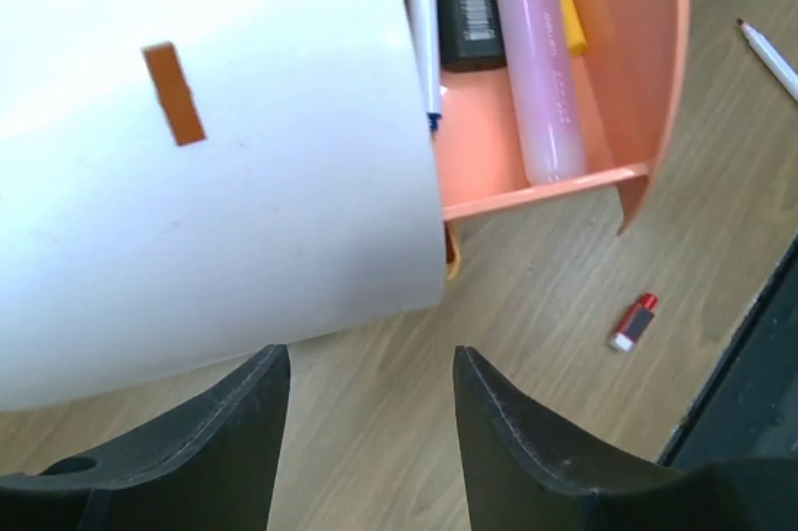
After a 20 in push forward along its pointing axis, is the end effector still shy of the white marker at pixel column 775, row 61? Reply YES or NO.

NO

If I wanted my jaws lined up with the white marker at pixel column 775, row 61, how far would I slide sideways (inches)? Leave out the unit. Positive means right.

+10.6

